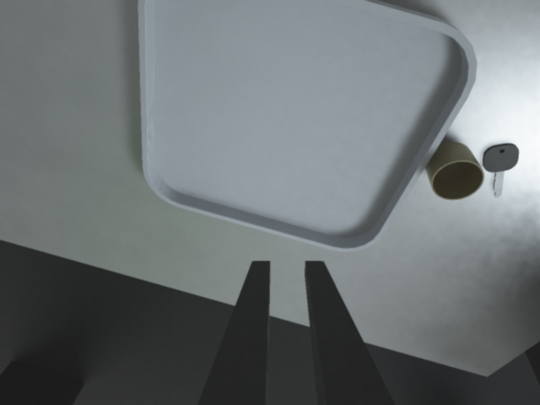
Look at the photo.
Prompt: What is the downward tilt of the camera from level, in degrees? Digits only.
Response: 51

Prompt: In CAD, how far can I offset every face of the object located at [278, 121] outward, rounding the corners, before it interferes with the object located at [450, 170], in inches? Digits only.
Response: 0.2

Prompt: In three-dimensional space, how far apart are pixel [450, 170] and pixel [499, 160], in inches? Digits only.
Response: 1.6

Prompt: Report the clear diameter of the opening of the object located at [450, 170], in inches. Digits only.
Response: 1.5

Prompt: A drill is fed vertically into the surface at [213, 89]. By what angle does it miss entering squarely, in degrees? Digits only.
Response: 0

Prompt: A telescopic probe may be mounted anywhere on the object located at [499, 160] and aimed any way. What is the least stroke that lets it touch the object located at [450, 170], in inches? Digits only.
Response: 0.3

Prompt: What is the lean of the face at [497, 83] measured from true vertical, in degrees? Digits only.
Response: 90

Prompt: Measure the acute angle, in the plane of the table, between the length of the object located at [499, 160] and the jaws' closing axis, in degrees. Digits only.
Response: 74

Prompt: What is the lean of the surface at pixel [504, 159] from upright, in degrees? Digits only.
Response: 90

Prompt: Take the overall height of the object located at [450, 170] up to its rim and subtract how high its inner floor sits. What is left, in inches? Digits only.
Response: 1.1

